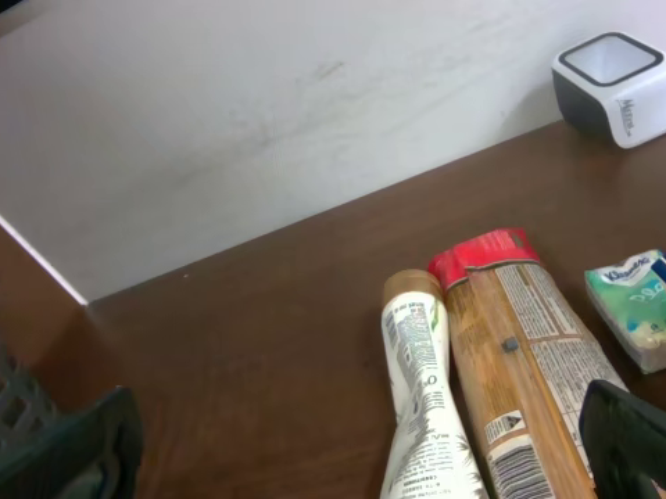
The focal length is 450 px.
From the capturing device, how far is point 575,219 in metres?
0.389

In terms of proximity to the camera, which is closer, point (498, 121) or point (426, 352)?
point (426, 352)

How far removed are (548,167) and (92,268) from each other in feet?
2.250

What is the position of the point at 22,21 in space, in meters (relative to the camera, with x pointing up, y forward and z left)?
(0.272, 0.559, 0.368)

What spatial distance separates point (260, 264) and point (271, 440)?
29.7 cm

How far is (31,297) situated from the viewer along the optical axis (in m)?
0.711

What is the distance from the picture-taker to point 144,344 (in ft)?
1.816

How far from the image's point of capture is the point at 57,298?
0.748 m

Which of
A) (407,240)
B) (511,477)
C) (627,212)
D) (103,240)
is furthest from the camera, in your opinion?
(103,240)

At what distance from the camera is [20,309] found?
68.4 cm

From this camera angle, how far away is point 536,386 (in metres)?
0.233

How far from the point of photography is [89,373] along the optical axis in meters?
0.553

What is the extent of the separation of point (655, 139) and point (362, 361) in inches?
14.66

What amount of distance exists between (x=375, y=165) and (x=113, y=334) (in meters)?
0.419

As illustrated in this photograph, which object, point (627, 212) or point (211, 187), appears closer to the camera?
point (627, 212)

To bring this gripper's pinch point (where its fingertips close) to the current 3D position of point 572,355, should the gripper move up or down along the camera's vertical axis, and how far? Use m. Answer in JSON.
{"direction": "down", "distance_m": 0.025}

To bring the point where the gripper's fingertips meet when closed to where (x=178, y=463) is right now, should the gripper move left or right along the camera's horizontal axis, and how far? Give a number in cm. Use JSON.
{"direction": "left", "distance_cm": 12.5}

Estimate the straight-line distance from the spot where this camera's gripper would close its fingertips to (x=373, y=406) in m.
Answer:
0.235

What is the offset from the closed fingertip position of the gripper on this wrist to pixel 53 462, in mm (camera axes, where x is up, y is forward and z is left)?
(1, -24, 48)

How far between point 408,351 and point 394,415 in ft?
0.179

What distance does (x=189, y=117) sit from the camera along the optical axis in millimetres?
602

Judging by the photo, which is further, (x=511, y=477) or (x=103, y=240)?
(x=103, y=240)

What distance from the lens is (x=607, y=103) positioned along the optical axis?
0.421m

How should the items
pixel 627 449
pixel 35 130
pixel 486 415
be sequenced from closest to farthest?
pixel 627 449 → pixel 486 415 → pixel 35 130

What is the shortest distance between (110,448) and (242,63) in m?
0.551

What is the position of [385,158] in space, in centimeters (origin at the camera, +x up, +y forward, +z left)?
(12.4, 61.2, -7.2)

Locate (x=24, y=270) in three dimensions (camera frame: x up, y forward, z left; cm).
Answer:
(-3.3, 71.9, 47.1)
